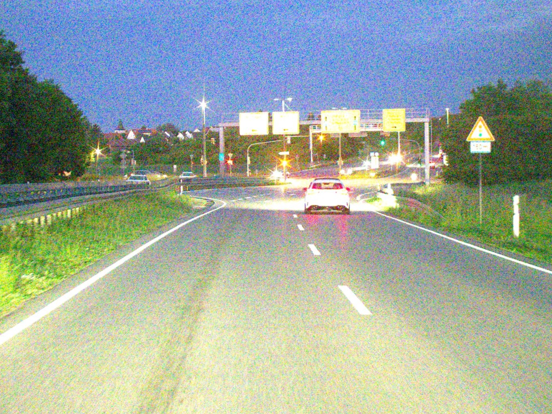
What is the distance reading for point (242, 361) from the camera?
11.6 metres

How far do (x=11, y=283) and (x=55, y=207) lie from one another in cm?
1502

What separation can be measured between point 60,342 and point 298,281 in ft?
25.2

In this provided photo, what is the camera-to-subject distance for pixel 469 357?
12054 millimetres

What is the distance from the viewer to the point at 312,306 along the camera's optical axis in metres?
16.4

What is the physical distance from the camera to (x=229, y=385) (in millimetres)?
10259

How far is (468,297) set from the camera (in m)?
17.9

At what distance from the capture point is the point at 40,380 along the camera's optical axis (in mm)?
10311

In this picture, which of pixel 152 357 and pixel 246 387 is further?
pixel 152 357

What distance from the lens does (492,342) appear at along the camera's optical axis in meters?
13.1

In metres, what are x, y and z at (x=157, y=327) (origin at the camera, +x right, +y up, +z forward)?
(-1.18, -1.20, 14.04)

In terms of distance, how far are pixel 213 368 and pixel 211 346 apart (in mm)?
1351

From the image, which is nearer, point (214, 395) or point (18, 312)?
point (214, 395)

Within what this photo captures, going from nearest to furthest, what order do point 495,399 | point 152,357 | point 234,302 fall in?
point 495,399, point 152,357, point 234,302

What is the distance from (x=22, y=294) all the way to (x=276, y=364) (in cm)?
602

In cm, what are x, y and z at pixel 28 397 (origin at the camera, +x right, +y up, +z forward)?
(-170, -130, 963)

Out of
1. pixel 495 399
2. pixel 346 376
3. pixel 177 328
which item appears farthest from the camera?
pixel 177 328

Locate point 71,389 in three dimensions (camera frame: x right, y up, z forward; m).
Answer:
(-1.46, -1.30, 10.02)

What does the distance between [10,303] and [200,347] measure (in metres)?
4.06

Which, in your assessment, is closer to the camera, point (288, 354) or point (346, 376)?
point (346, 376)

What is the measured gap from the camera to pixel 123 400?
958 cm

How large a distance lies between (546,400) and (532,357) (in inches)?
88.7

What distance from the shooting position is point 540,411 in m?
9.30
